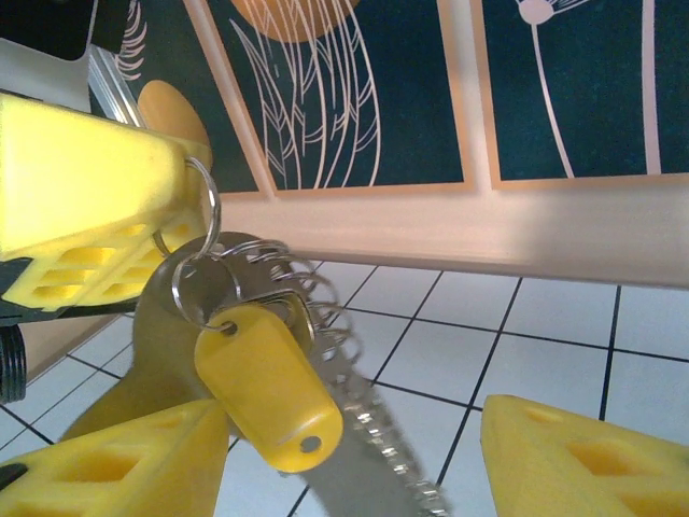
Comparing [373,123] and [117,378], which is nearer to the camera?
[373,123]

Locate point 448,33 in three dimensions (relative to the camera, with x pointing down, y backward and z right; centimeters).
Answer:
(-23.3, -42.9, 10.6)

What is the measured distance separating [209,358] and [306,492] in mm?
310

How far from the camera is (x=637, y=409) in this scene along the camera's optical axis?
1.088 ft

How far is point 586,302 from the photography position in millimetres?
445

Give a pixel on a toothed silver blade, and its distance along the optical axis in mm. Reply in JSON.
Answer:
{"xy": [366, 458], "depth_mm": 112}

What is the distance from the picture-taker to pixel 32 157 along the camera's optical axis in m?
0.084

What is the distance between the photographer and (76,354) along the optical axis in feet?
2.127

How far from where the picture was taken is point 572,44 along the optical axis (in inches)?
15.04

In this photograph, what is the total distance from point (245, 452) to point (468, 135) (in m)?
0.406

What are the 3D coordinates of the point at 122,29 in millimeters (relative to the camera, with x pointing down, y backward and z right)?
(-86, -156, -82)

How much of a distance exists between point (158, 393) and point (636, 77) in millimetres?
451

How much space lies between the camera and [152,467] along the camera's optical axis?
0.063 metres

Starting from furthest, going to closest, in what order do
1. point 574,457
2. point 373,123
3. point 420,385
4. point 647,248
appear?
point 373,123 > point 647,248 > point 420,385 > point 574,457

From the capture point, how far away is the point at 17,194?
0.084 m

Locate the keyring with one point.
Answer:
(207, 206)

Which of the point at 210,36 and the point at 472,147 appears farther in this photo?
the point at 210,36

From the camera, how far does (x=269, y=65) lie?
561 millimetres

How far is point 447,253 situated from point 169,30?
51.3cm

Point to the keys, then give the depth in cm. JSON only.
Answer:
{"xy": [270, 393], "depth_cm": 9.3}
